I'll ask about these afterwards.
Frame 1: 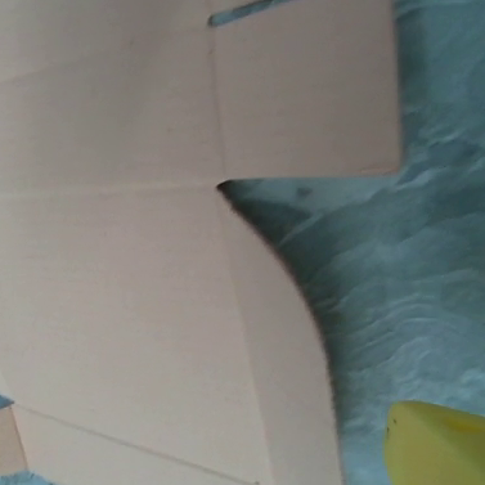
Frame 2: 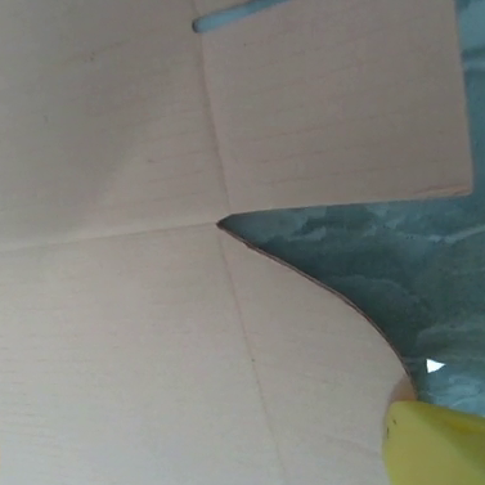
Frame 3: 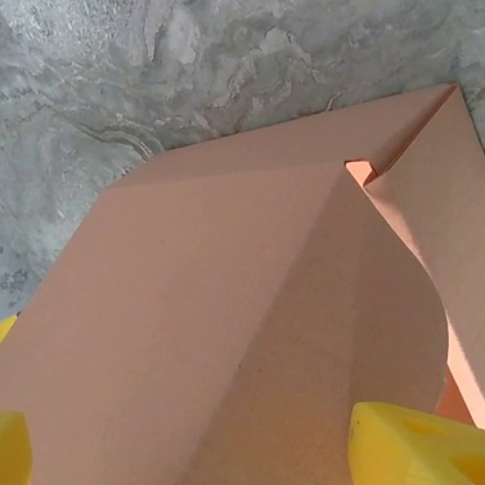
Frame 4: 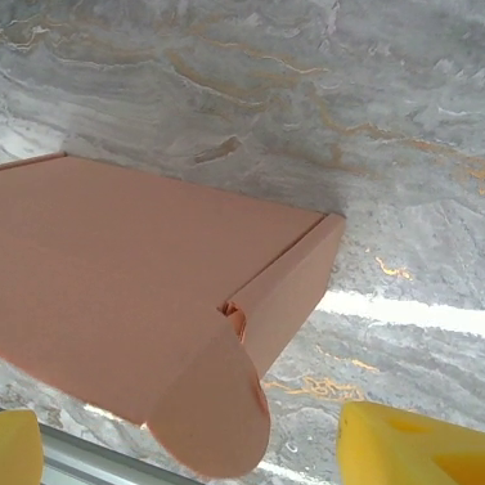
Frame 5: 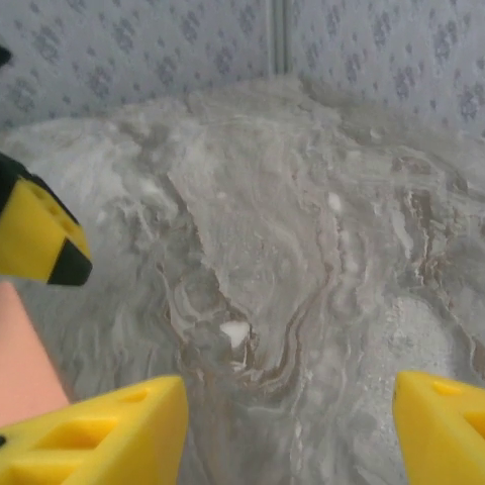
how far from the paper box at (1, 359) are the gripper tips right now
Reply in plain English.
It's 91 millimeters.
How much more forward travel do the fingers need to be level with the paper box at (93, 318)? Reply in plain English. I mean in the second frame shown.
About 47 millimeters, forward only.
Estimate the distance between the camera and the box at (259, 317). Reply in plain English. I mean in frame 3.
The depth is 99 millimeters.
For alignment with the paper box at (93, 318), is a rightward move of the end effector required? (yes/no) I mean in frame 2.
no
